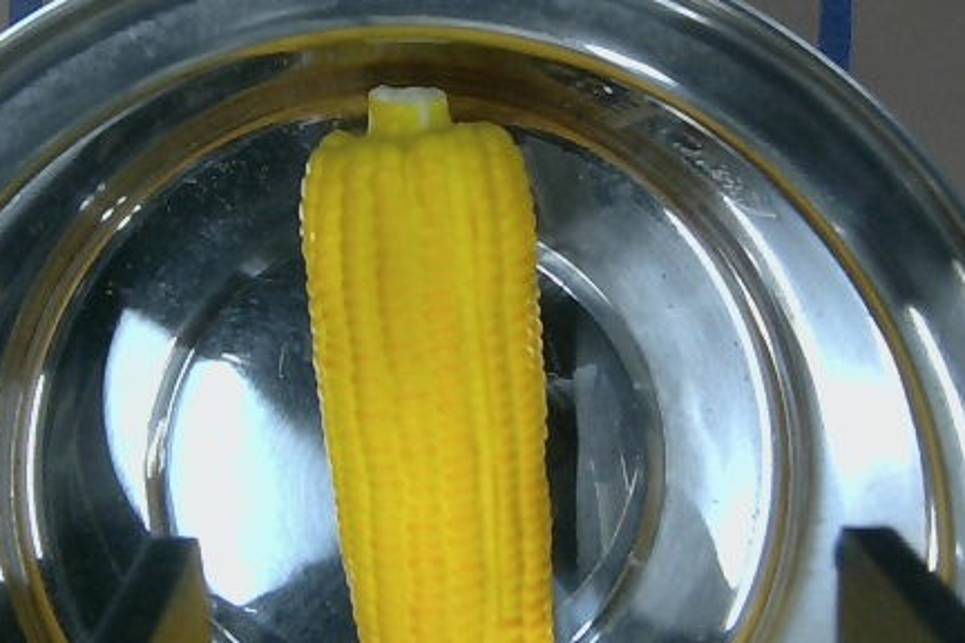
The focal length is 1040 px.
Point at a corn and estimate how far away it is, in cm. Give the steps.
Pixel: (421, 240)
Opposite edges: (322, 408), (542, 395)
Size in pixels = √((542 - 322)² + (408 - 395)²) = 220 px
Physical size ≈ 4.8 cm
Depth = focal length × physical size / size in pixels = 1040 × 4.8 / 220 = 22.7 cm
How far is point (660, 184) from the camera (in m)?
0.238
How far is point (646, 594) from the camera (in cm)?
26.6
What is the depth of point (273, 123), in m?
0.246
